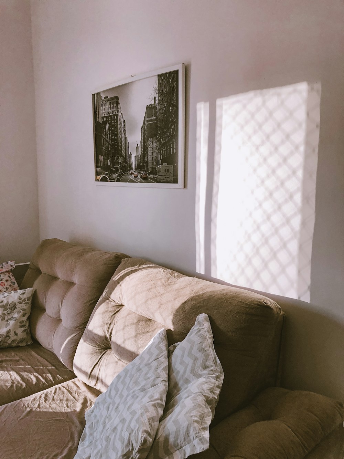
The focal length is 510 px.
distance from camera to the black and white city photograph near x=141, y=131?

90.0 inches.

